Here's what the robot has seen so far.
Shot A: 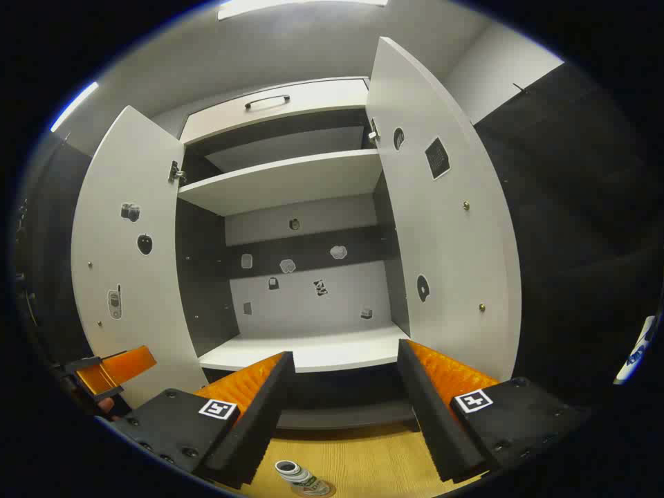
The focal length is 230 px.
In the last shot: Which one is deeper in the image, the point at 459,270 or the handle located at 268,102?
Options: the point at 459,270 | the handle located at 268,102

the handle located at 268,102

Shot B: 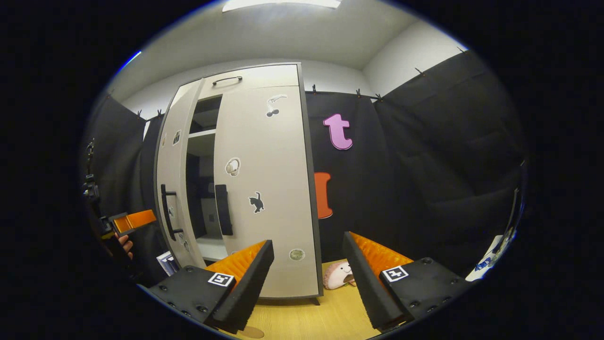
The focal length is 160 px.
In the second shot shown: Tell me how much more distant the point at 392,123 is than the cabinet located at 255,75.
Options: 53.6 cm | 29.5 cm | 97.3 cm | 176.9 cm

53.6 cm

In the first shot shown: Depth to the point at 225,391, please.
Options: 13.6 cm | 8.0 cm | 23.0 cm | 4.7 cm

8.0 cm

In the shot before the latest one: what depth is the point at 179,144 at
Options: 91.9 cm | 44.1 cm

44.1 cm

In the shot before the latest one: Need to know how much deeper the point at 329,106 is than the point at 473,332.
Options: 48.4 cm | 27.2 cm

27.2 cm

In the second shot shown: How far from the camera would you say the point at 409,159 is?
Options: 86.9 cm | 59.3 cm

86.9 cm

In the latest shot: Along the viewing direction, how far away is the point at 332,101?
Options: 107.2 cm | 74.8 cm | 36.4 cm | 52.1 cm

107.2 cm

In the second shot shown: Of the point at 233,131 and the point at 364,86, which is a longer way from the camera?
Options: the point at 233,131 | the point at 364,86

the point at 364,86

